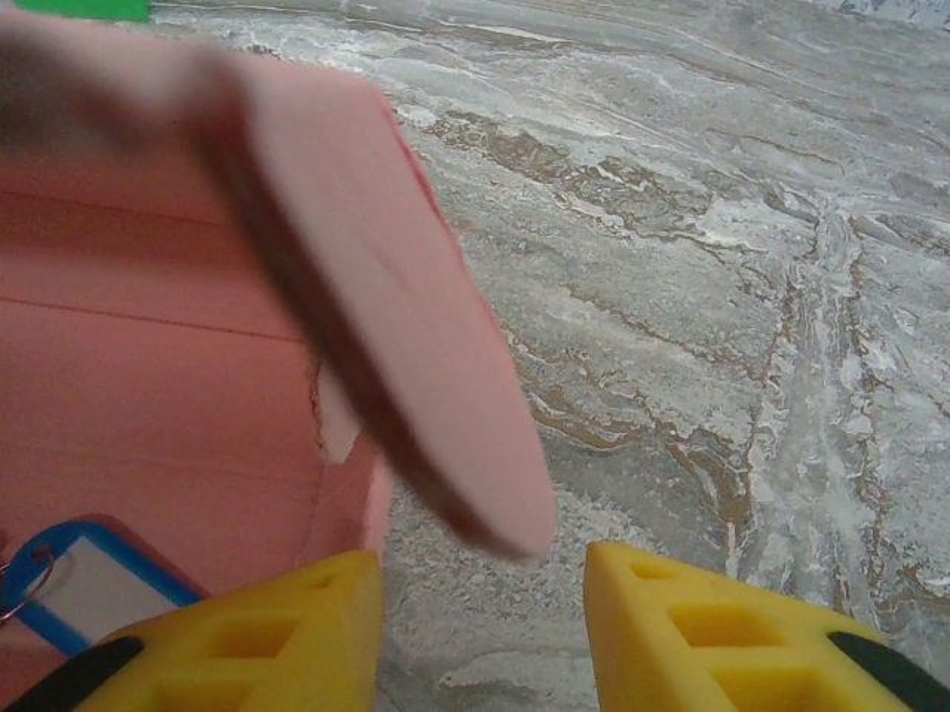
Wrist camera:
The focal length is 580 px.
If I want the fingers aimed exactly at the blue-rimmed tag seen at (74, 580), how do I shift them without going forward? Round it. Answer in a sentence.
To line the gripper up with the blue-rimmed tag seen at (74, 580), it should move 9cm left and 3cm down.
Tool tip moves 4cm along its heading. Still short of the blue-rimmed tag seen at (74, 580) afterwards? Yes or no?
No
